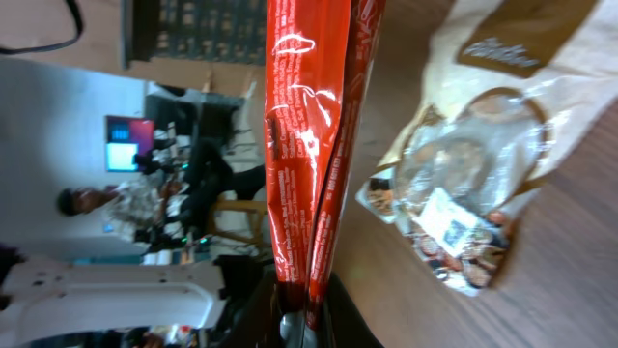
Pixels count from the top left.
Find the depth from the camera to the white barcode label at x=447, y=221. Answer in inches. About 10.1 in from the camera.
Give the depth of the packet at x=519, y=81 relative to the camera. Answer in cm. I'd say 21.2 cm.
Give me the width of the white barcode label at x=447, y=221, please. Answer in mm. The white barcode label at x=447, y=221: about 43 mm.
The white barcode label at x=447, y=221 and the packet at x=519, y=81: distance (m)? Roughly 0.116 m in a straight line.
